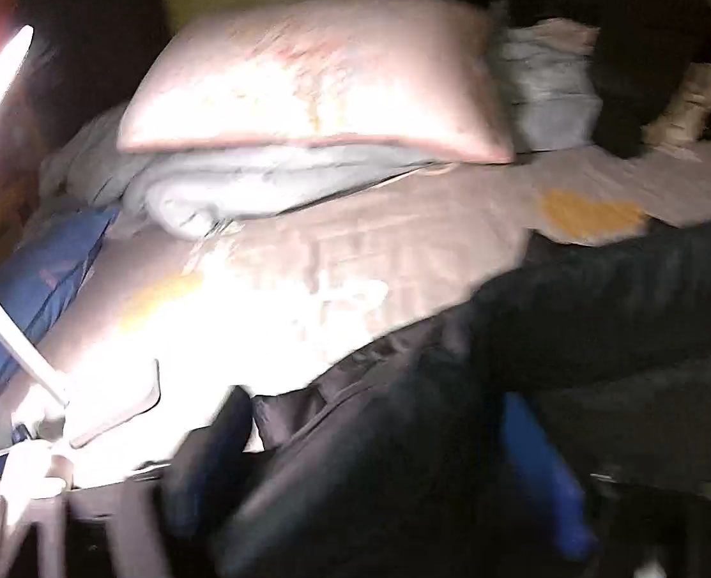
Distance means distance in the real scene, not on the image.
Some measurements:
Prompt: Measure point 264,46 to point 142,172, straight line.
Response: 359 mm

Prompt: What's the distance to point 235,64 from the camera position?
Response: 557 mm

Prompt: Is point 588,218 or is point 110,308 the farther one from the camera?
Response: Point 110,308

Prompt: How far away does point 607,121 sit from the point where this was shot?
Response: 501 mm

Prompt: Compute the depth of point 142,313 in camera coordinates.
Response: 514 mm

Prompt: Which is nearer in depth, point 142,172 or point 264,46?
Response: Point 264,46

